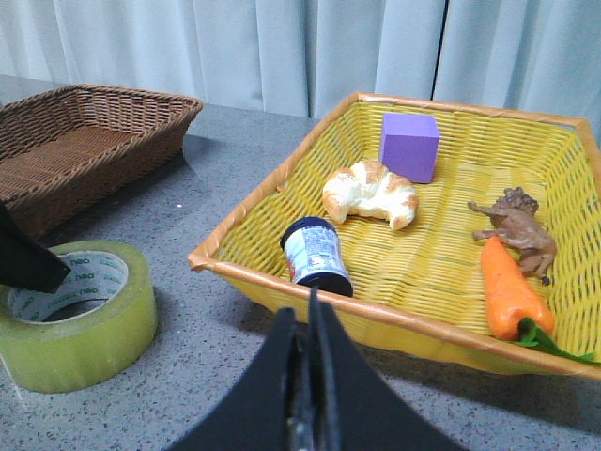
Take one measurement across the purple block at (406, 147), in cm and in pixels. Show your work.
Physical span ~ 6.3 cm
Edges: (380, 145), (437, 150)
Span in pixels = sqrt((437 - 380)**2 + (150 - 145)**2) = 57 px
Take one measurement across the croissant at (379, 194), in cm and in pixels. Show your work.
Physical span ~ 9.4 cm
Edges: (323, 187), (417, 200)
Span in pixels = sqrt((417 - 323)**2 + (200 - 187)**2) = 95 px
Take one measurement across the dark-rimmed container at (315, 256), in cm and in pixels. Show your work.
Physical span ~ 4.1 cm
Edges: (289, 268), (340, 253)
Span in pixels = sqrt((340 - 289)**2 + (268 - 253)**2) = 53 px
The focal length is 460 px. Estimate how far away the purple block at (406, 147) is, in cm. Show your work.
Distance from the camera = focal length * physical span / span in pixels = 460 * 6.3 / 57 = 50.8 cm
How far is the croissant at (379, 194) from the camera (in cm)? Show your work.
Distance from the camera = focal length * physical span / span in pixels = 460 * 9.4 / 95 = 45.5 cm
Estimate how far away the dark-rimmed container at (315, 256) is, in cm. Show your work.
Distance from the camera = focal length * physical span / span in pixels = 460 * 4.1 / 53 = 35.6 cm
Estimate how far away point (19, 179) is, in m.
0.549
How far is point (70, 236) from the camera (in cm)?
46.3
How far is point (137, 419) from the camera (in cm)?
29.2
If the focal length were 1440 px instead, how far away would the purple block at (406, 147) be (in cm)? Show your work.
Distance from the camera = focal length * physical span / span in pixels = 1440 * 6.3 / 57 = 159.2 cm
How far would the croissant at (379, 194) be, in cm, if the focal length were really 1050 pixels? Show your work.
Distance from the camera = focal length * physical span / span in pixels = 1050 * 9.4 / 95 = 103.9 cm
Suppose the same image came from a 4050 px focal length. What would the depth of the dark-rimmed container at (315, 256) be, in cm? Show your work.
Distance from the camera = focal length * physical span / span in pixels = 4050 * 4.1 / 53 = 313.3 cm
